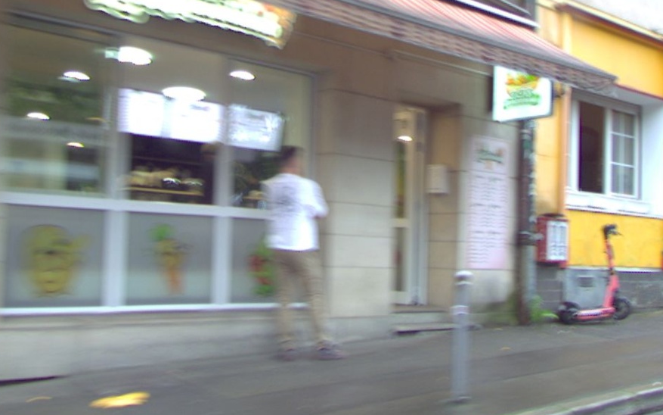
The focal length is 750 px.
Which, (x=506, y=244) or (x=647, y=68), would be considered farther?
(x=647, y=68)

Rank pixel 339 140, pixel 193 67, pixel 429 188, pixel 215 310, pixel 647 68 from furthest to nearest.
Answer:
pixel 647 68
pixel 429 188
pixel 193 67
pixel 339 140
pixel 215 310

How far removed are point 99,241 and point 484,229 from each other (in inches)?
186

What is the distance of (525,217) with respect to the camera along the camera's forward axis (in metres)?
9.39

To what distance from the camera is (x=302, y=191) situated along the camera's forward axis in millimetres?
6607

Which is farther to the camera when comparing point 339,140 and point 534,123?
point 534,123

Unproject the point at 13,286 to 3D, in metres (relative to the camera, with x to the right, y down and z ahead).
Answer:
(-2.48, 0.59, 5.60)

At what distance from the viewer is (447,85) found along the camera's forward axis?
862 cm

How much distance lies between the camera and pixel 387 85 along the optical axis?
7.96 metres

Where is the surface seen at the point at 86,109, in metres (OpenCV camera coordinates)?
(-3.36, -1.30, 10.00)

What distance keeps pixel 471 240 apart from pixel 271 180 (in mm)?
3151

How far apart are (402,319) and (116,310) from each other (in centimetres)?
340

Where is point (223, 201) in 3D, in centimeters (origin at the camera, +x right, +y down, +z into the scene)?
(-101, -5, 692)

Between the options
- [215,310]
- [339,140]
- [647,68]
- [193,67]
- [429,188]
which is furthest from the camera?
[647,68]

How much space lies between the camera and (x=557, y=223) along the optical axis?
9650mm

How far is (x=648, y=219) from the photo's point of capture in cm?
1138

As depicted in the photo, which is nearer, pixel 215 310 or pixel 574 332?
pixel 215 310

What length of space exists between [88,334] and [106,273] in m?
0.65

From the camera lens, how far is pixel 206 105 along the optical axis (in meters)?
10.3

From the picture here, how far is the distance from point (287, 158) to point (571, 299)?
188 inches

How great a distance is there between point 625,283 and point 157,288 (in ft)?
23.4

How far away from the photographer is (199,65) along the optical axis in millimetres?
8340

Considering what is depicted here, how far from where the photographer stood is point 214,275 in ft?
22.4
